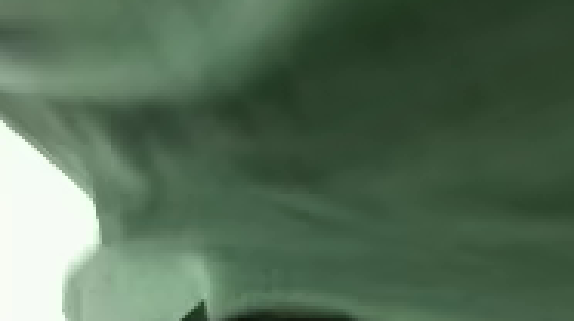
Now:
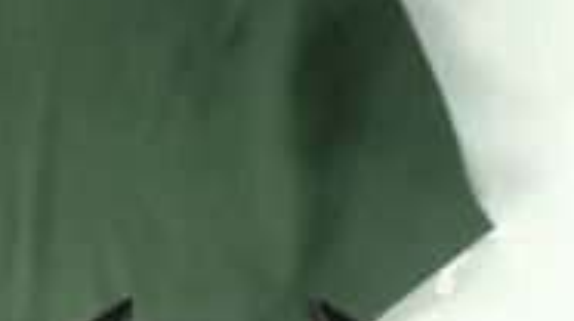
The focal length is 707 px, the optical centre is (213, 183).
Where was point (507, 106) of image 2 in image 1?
out of view
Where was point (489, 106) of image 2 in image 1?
out of view
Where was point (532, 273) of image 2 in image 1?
out of view
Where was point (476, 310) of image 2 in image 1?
out of view
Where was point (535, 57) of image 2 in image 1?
out of view
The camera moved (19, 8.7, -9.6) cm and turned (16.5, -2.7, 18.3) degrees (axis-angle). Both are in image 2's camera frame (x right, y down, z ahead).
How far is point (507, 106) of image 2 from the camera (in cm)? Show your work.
In image 1: out of view, so can't triangulate
Estimated depth ≈ 20.3 cm
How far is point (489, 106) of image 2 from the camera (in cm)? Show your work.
In image 1: out of view, so can't triangulate
Estimated depth ≈ 20.5 cm
